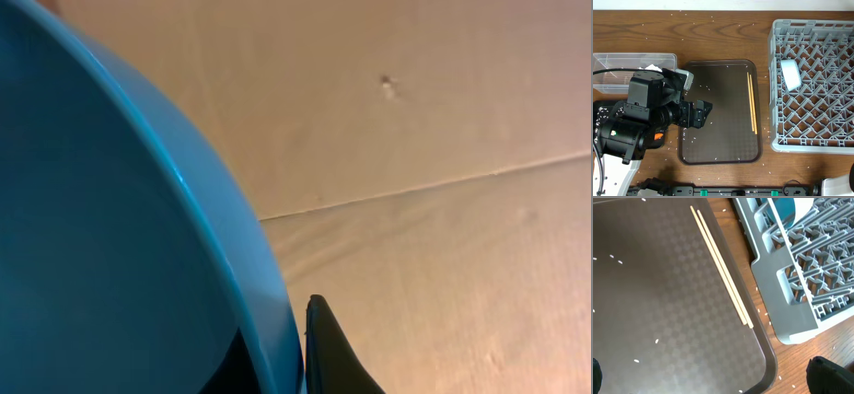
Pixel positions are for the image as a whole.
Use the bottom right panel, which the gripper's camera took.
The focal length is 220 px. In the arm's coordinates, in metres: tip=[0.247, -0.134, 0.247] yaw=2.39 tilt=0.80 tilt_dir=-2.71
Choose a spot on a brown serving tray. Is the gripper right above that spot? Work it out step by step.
Brown serving tray: at (643, 285)
Where the gripper would land: (641, 355)
Gap right in the picture ≈ -0.006 m
Gap up in the picture ≈ 0.106 m
Picture right, in the arm's axes = (cos(yaw), sin(yaw)) = (cos(2.39), sin(2.39)) = (-0.731, 0.683)
Picture up, in the arm's axes = (-sin(yaw), cos(yaw)) = (-0.683, -0.731)
Move = gap right * picture right + gap up * picture up = -0.006 * (-0.731, 0.683) + 0.106 * (-0.683, -0.731) = (-0.068, -0.082) m
New position = tip + move = (0.247, -0.134) + (-0.068, -0.082) = (0.179, -0.216) m
Distance to move = sqrt((-0.068)^2 + (-0.082)^2) = 0.107 m
Lined up (within 0.02 m)? 0.107 >= 0.02, so no
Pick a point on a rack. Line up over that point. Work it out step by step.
Rack: at (791, 321)
Where the gripper would land: (641, 355)
Gap right in the picture ≈ 0.235 m
Gap up in the picture ≈ 0.056 m
Picture right, in the arm's axes = (cos(yaw), sin(yaw)) = (cos(2.39), sin(2.39)) = (-0.731, 0.683)
Picture up, in the arm's axes = (-sin(yaw), cos(yaw)) = (-0.683, -0.731)
Move = gap right * picture right + gap up * picture up = 0.235 * (-0.731, 0.683) + 0.056 * (-0.683, -0.731) = (-0.210, 0.120) m
New position = tip + move = (0.247, -0.134) + (-0.210, 0.120) = (0.037, -0.014) m
Distance to move = sqrt((-0.210)^2 + 0.120^2) = 0.242 m
Lined up already (within 0.02 m)? 0.242 >= 0.02, so no
